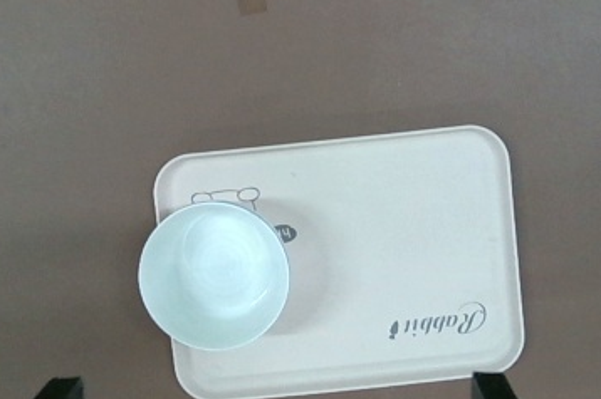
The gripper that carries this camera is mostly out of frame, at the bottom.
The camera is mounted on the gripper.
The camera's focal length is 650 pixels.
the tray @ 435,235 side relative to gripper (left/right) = right
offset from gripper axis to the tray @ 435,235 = right 0.11 metres, then down 0.05 metres
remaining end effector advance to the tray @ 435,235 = 0.40 metres
